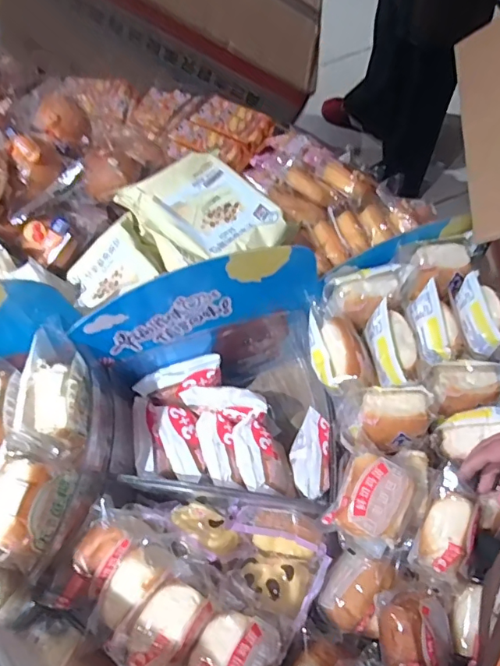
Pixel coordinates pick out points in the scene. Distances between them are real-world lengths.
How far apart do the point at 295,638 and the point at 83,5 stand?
4.260 ft

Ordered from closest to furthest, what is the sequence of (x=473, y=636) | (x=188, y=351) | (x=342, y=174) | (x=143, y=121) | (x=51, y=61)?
(x=473, y=636), (x=188, y=351), (x=342, y=174), (x=143, y=121), (x=51, y=61)

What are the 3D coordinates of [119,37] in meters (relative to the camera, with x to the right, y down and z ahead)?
(-0.275, -0.630, 1.266)

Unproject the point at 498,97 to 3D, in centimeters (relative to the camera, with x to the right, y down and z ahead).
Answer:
(31.2, -28.3, 64.7)

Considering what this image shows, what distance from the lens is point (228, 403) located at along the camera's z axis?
612 mm

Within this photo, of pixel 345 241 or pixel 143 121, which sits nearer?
pixel 345 241

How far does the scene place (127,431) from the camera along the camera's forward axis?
2.016 ft

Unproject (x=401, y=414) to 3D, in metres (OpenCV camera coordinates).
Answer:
(0.171, 0.095, 0.536)

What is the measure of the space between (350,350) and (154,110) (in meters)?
0.63

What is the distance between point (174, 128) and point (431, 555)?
30.46 inches

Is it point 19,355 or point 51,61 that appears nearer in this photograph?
point 19,355

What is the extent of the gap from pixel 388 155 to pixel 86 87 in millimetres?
1054

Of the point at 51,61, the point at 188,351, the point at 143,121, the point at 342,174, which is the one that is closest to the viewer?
the point at 188,351

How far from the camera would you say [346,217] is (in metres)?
0.67

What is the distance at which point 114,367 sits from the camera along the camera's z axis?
60.5 centimetres

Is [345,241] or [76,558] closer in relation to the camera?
[76,558]

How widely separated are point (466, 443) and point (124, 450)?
0.40 m

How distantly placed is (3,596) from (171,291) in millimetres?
346

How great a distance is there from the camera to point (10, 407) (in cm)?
48.7

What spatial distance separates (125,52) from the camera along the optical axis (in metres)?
1.29

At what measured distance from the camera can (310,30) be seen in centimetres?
138.5

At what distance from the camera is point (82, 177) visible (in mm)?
666

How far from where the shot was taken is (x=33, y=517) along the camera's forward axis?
0.44 meters
